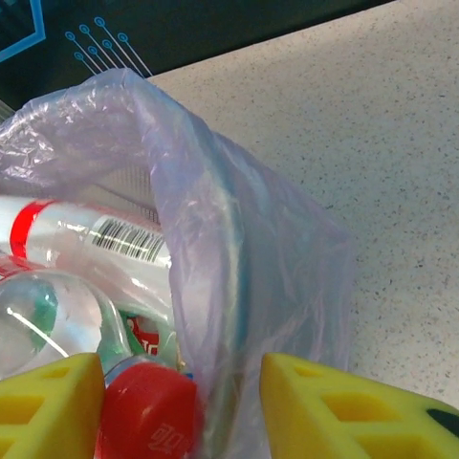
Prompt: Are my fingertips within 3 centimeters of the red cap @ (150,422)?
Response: Yes

